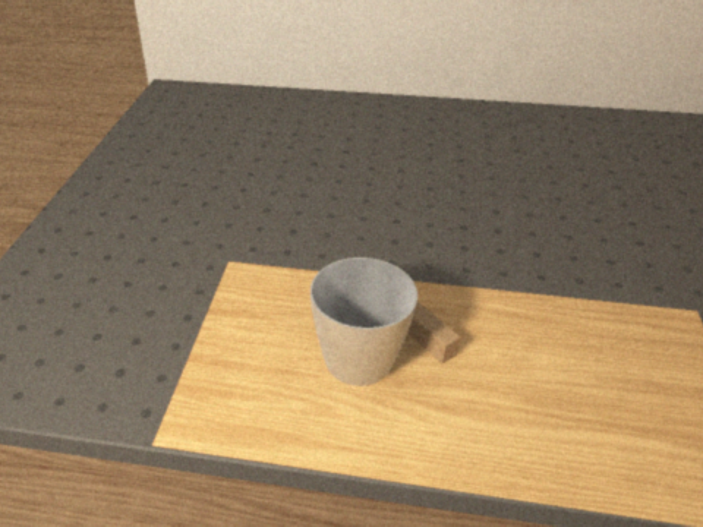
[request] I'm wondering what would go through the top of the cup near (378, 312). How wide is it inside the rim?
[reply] 9.2 cm.
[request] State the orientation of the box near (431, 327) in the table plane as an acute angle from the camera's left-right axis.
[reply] 53°.
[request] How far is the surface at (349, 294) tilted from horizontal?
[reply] 81°.
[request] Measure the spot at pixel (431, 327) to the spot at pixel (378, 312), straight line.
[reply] 5.4 cm.
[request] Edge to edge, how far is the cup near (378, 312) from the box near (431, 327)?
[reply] 2.5 cm.
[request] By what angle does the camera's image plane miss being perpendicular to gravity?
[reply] 51°.
